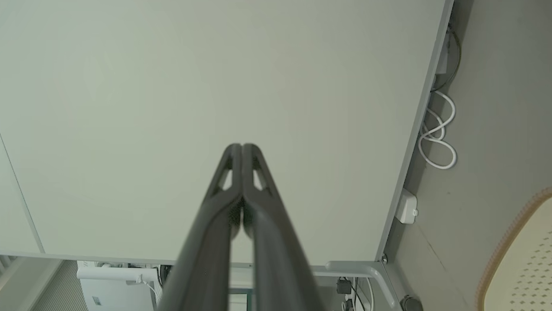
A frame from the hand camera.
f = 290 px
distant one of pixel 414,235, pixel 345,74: pixel 414,235
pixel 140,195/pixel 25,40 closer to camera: pixel 25,40
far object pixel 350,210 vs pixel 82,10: pixel 350,210
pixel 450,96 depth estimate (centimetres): 80
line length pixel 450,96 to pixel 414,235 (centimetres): 45
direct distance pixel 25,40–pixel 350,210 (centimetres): 102
